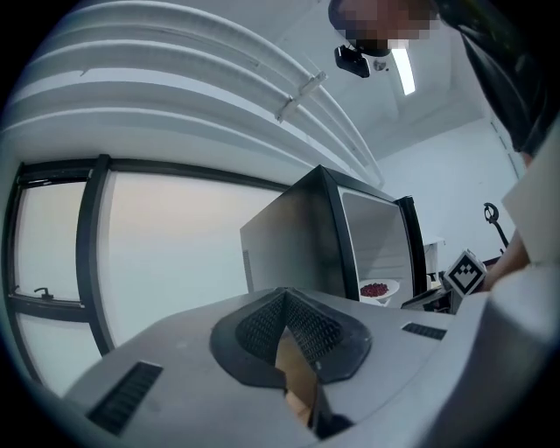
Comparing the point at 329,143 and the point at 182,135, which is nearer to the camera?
the point at 182,135

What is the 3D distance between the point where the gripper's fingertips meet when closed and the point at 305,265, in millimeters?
50

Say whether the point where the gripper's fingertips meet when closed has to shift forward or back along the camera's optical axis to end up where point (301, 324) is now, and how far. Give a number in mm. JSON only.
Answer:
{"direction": "back", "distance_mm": 25}

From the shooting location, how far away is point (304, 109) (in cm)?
72.1

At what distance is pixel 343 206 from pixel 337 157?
1.62 meters

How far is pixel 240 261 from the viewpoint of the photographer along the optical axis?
88.4 cm

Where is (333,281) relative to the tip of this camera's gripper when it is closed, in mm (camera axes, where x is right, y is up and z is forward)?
(44, -5, 12)

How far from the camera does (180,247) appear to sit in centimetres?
66.8

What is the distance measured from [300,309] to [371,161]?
77.74 inches

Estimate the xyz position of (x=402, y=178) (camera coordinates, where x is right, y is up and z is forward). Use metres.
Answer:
(2.334, 0.863, 1.960)

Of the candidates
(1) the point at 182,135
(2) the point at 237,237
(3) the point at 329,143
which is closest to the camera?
(1) the point at 182,135

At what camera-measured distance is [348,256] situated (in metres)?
0.12

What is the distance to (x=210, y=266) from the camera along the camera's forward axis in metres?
0.75

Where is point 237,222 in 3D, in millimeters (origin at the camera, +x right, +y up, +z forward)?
(-332, 6, 955)

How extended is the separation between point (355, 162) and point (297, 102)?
1.17 metres

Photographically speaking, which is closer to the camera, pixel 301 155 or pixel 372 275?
pixel 372 275

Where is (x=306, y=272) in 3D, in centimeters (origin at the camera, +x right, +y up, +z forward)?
(3.0, -6.0, 15.4)

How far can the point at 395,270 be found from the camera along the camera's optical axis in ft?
1.14

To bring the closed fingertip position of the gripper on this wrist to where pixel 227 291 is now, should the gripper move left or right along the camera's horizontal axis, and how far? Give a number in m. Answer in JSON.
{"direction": "left", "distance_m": 0.360}

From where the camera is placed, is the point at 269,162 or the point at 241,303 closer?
the point at 241,303

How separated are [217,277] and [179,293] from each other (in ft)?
0.81

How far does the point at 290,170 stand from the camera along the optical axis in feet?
3.67

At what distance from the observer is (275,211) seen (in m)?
0.22

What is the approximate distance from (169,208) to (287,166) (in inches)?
36.39

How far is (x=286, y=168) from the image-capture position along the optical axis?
108.1 cm

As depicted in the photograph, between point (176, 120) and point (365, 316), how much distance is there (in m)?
1.00

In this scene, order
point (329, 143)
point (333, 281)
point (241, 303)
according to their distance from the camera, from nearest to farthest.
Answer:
point (241, 303) < point (333, 281) < point (329, 143)
